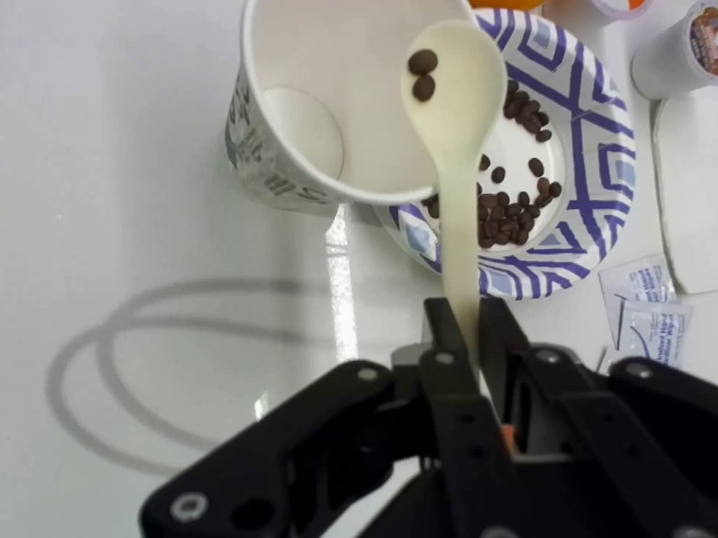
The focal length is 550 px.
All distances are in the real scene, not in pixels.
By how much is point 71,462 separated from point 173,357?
0.063 m

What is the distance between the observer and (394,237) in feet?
0.911

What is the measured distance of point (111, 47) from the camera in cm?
26.1

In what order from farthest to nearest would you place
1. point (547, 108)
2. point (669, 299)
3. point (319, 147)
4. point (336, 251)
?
1. point (669, 299)
2. point (547, 108)
3. point (336, 251)
4. point (319, 147)

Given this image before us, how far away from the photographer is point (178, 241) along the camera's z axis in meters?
0.267

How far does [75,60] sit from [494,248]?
0.764 ft

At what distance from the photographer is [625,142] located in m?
0.300

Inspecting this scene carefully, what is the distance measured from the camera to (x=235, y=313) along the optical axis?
0.898ft

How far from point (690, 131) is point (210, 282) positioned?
1.040ft

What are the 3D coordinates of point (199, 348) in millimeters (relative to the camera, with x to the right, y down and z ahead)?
(-78, 39, 269)

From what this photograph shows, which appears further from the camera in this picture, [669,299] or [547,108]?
[669,299]

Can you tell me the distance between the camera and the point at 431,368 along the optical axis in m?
0.124

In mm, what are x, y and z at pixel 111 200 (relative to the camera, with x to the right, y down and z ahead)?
(-116, -32, 259)

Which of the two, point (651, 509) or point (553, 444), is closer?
point (651, 509)

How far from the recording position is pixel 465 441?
0.091 metres

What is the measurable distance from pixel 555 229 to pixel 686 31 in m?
0.129

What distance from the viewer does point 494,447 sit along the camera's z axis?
0.090 meters

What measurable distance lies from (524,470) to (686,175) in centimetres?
33.4

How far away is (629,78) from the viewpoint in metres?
0.344

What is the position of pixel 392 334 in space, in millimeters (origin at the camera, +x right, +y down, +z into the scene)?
(18, 35, 297)

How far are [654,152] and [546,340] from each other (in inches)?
5.63

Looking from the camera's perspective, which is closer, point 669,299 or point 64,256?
point 64,256

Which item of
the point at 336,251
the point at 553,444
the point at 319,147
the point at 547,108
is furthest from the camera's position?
the point at 547,108
